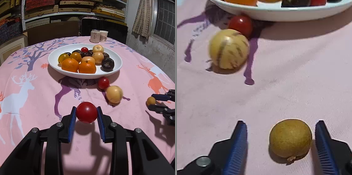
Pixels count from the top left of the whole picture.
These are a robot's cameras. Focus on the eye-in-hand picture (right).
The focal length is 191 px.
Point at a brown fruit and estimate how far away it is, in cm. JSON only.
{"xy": [290, 139], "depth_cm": 11.4}
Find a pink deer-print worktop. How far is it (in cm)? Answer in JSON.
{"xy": [342, 68], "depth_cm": 18.4}
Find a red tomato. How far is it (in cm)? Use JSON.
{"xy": [240, 24], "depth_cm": 20.4}
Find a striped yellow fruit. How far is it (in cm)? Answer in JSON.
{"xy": [228, 49], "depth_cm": 17.5}
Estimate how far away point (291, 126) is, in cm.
11.9
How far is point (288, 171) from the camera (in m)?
0.121
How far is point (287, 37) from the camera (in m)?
0.222
